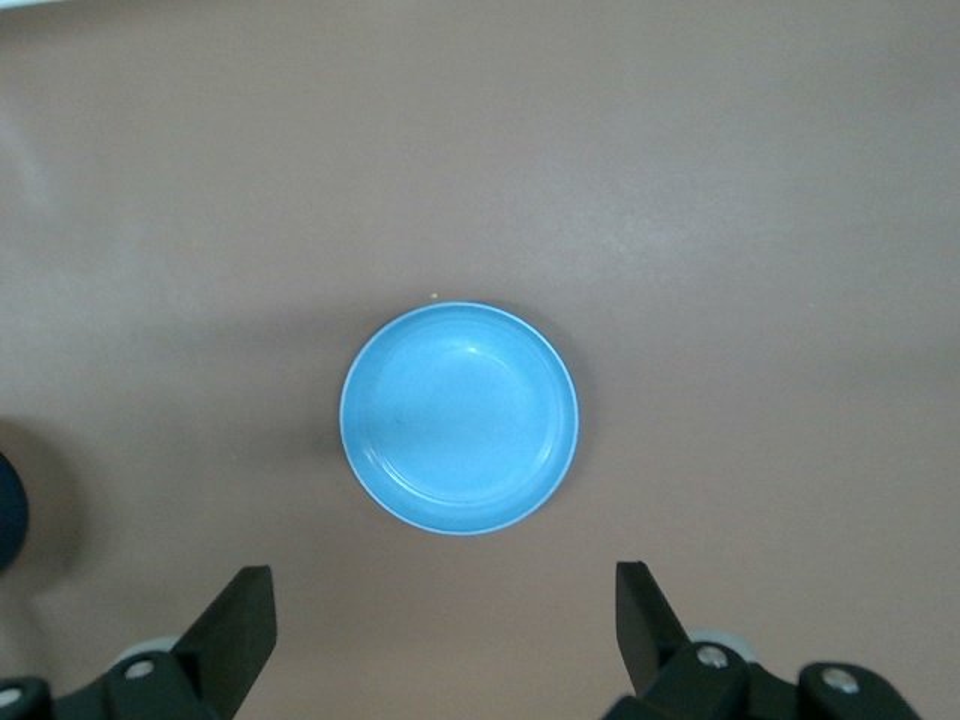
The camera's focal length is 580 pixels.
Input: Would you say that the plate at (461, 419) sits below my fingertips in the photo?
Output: No.
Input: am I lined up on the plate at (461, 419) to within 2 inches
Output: Yes.
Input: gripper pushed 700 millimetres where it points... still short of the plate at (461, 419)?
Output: No.
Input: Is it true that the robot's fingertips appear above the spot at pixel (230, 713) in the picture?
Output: Yes.
